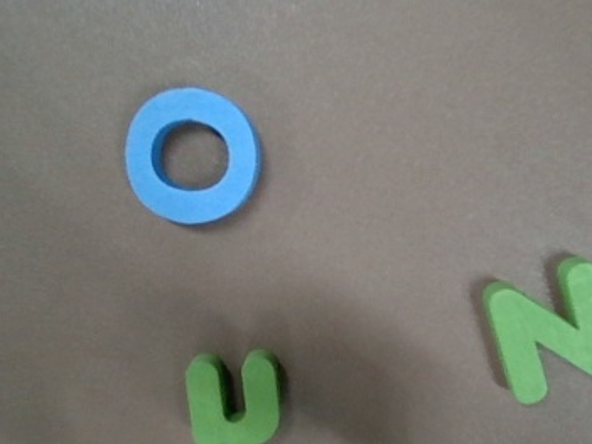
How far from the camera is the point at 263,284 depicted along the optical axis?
0.172 m

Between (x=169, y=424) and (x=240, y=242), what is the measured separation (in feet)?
0.177

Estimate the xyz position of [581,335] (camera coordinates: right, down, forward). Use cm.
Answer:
(7.2, 2.8, 15.9)

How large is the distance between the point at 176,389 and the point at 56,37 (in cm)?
9.5

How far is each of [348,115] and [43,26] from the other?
0.079 meters

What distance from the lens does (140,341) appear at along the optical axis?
0.574ft

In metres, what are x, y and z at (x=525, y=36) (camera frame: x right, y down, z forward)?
(0.057, -0.046, 0.162)

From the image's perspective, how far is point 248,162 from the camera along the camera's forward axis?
16.1cm

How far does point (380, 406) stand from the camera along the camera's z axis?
172 mm

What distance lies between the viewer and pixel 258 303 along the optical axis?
17.2 cm

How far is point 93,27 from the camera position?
169 mm

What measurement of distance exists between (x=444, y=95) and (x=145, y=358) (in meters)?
0.104

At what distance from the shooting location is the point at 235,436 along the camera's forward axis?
0.548 feet

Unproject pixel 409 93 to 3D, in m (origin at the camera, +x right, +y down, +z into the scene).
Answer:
(0.028, -0.032, 0.165)

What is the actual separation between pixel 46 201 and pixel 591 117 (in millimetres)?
141

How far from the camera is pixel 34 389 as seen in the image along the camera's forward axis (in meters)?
0.178

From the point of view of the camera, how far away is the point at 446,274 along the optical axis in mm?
168

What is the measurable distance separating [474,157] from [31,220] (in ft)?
0.378
